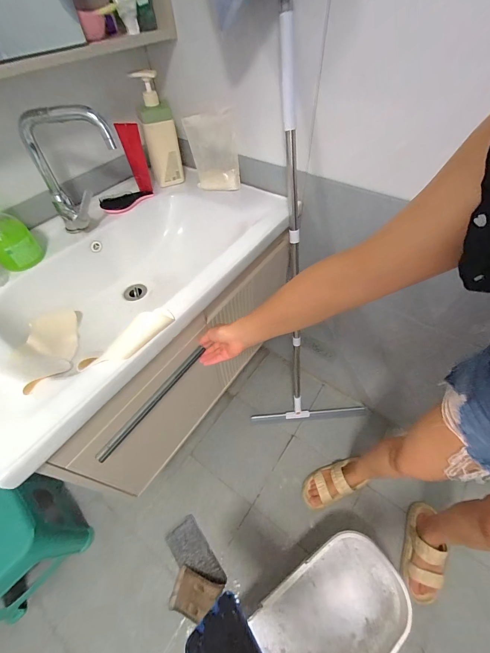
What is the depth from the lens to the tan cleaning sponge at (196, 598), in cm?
82.5
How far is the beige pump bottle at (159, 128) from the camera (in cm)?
72.3
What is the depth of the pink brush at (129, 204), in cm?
73.7
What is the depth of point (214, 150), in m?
0.72
